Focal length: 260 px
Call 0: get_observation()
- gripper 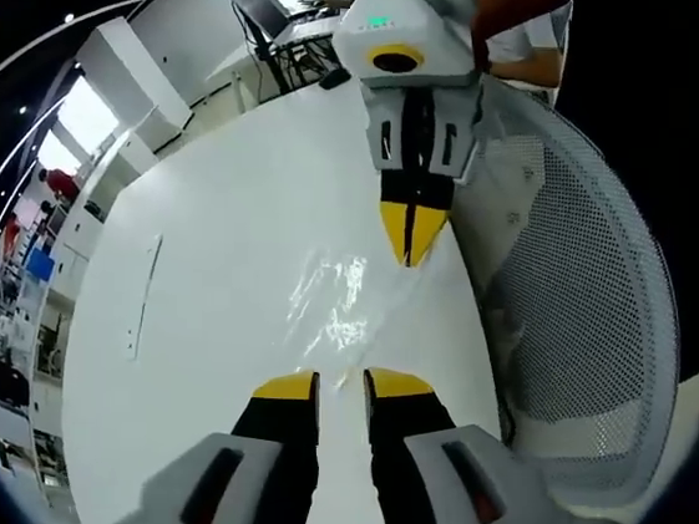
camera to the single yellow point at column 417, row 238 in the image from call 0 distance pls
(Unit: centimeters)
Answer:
17.8 centimetres
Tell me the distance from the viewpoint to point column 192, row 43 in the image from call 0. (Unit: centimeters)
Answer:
262.5 centimetres
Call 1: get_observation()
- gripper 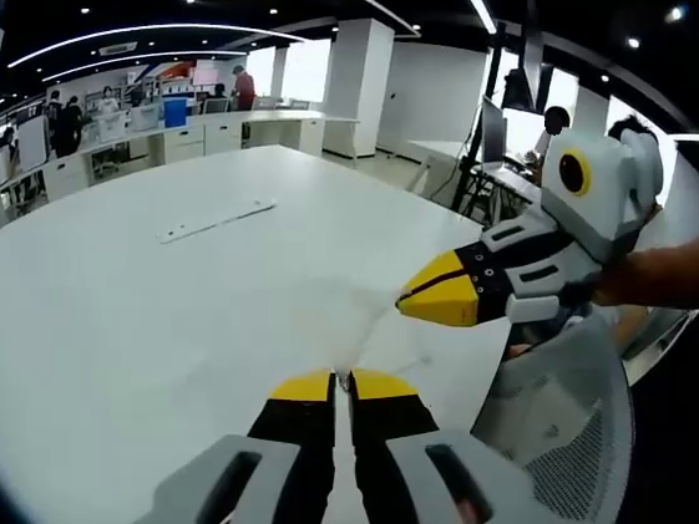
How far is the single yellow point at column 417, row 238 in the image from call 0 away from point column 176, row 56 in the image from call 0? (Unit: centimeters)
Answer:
521.8 centimetres
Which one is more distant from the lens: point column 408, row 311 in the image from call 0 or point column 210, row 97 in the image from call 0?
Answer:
point column 210, row 97 in the image from call 0
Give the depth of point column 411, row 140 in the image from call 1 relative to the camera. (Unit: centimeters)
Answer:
221.8 centimetres
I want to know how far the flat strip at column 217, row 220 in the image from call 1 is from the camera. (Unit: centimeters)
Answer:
52.3 centimetres
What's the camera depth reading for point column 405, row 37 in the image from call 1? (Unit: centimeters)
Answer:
356.7 centimetres
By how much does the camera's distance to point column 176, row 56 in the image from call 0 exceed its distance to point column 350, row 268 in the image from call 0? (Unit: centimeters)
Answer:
238.0 centimetres
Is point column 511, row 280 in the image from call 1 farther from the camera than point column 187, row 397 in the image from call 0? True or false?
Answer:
false
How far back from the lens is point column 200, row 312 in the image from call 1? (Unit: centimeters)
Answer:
32.1 centimetres
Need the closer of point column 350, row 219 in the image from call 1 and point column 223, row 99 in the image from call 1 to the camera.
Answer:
point column 350, row 219 in the image from call 1
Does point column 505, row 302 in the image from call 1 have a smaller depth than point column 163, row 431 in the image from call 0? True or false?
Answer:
true
